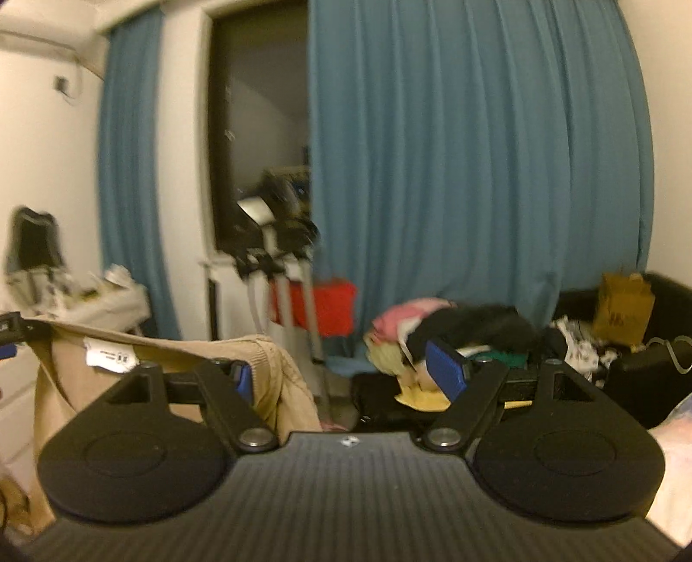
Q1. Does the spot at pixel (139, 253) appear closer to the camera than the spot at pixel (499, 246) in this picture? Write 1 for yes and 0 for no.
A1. 0

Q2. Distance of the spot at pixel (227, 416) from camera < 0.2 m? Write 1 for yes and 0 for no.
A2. 1

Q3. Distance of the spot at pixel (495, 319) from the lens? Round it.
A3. 1.0 m

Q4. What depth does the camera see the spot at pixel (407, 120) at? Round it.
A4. 1.2 m

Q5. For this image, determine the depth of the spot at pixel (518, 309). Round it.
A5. 1.3 m

